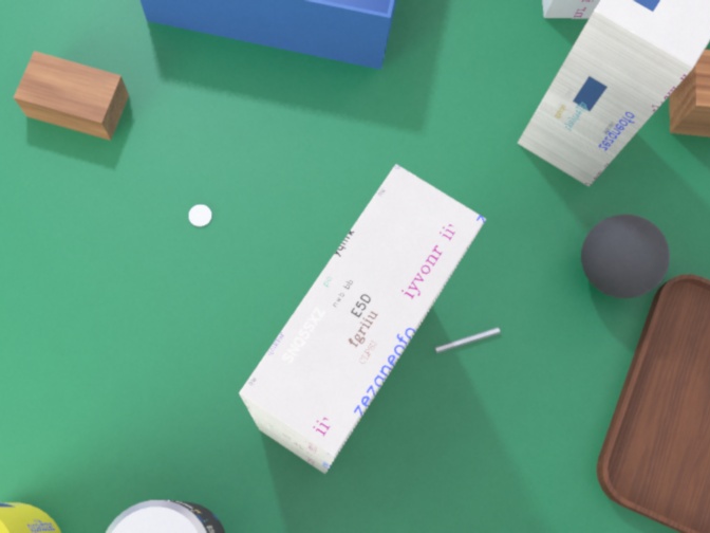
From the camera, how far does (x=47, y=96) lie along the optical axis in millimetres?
661

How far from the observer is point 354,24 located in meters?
0.664

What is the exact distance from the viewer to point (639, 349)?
0.655 m

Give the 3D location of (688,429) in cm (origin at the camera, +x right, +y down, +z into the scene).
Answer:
(25.4, 12.4, 64.7)

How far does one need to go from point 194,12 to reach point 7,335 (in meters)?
0.300

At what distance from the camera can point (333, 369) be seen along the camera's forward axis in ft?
1.442

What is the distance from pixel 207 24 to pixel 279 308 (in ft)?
0.821

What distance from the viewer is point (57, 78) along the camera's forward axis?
666mm

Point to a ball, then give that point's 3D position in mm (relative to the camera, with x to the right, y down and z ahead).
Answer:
(624, 256), at (197, -7, 621)

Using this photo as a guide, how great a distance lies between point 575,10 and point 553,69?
0.055m

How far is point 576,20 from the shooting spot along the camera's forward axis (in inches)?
29.34

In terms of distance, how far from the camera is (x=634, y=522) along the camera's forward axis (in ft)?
2.061

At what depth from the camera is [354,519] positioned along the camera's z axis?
617 mm

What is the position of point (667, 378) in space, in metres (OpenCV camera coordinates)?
(0.241, 0.086, 0.657)

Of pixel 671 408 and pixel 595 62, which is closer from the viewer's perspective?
pixel 595 62

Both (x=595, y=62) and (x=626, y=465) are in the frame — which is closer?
(x=595, y=62)

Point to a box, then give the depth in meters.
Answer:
(358,317), 0.448 meters
